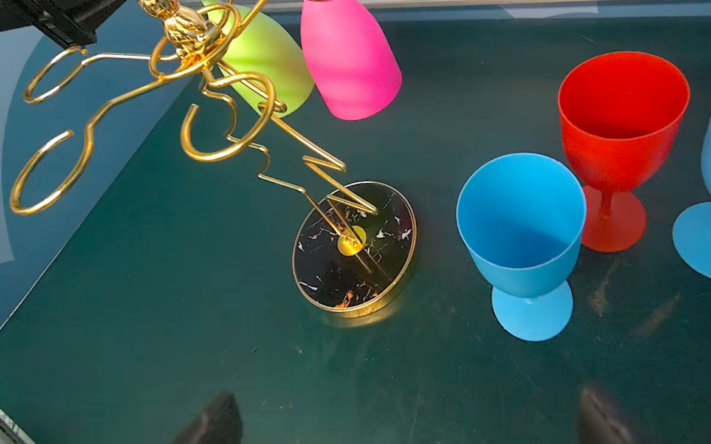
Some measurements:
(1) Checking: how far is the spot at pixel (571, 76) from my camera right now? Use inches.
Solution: Depth: 11.6 in.
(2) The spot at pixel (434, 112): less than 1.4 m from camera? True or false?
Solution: true
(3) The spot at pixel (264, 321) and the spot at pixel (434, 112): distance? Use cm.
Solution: I get 33.6 cm.
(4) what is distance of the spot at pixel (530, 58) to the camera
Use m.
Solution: The depth is 0.533 m.
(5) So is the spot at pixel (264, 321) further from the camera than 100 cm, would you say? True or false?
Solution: false
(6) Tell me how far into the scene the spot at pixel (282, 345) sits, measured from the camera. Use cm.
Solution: It's 49.1 cm away.
